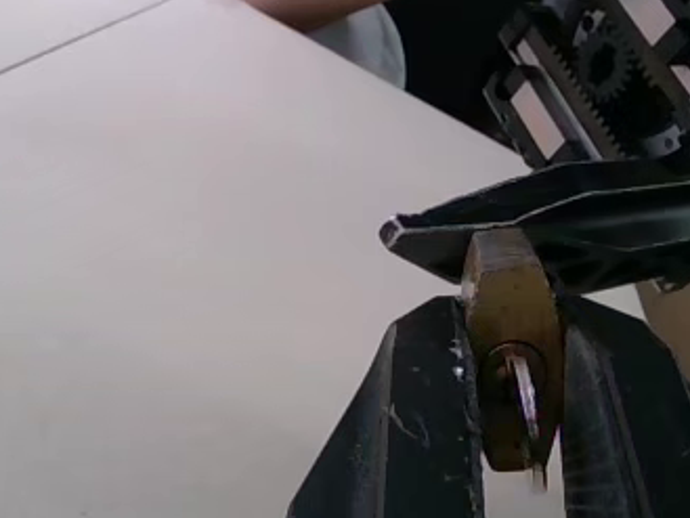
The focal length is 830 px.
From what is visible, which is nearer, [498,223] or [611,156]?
[498,223]

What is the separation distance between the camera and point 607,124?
0.17m

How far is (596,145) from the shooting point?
0.564ft

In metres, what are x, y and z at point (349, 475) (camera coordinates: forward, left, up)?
(0.071, 0.000, -0.018)

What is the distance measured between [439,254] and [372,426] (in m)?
0.06

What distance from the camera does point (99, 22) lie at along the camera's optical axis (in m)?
0.50

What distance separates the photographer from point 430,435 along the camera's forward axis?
70mm

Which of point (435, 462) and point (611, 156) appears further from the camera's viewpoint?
point (611, 156)

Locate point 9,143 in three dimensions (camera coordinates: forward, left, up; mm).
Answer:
(356, 138, 48)

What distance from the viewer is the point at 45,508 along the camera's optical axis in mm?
224

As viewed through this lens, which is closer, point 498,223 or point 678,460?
point 678,460

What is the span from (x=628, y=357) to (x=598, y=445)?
0.01 m

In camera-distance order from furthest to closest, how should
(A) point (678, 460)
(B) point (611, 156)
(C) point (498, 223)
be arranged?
(B) point (611, 156) > (C) point (498, 223) > (A) point (678, 460)

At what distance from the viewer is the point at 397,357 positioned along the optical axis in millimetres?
81

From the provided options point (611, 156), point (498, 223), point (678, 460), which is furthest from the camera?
point (611, 156)

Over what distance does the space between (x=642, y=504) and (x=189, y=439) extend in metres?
0.22

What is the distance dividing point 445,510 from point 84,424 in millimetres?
210

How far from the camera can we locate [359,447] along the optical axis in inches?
2.89

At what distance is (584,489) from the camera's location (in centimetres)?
7.3

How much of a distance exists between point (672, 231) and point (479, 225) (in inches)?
1.57

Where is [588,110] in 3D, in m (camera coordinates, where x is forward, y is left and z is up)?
(0.173, -0.052, 0.032)

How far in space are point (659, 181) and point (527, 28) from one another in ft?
0.19

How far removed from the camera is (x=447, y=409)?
0.07 meters
